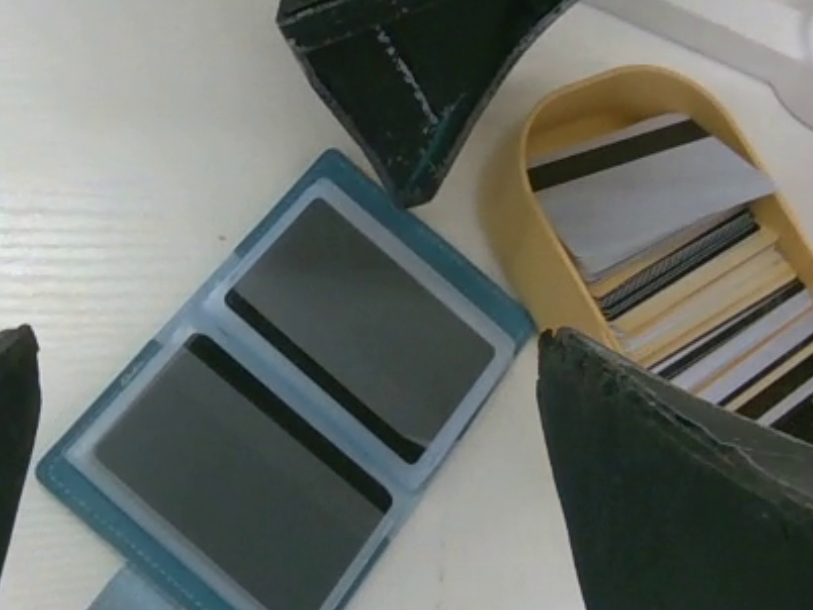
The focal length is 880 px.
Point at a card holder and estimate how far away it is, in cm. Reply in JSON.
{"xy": [247, 459], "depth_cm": 28.1}
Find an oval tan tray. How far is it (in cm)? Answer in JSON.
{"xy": [623, 95], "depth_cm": 34.1}
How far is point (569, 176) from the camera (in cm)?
32.3
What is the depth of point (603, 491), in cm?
11.7
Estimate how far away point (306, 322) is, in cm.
30.3
